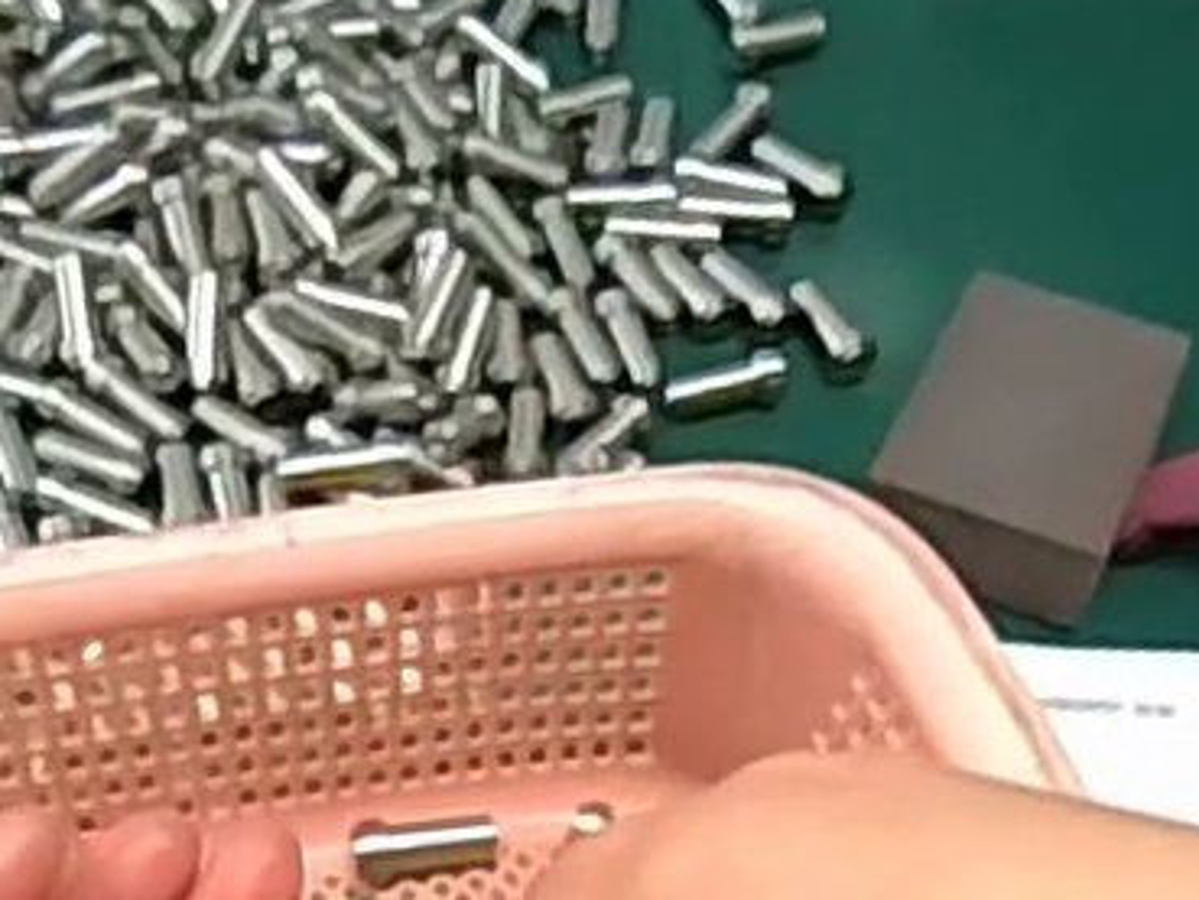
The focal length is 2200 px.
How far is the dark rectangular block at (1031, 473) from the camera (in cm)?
47.1
